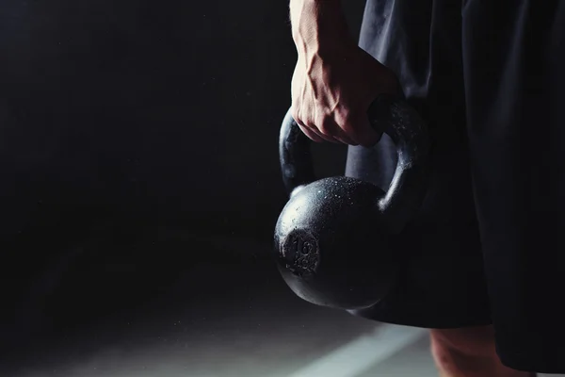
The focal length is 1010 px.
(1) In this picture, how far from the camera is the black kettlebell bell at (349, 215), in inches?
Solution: 48.3 in
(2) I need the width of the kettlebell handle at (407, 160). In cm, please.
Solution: 18.0 cm
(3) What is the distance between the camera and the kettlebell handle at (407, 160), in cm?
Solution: 121.9 cm
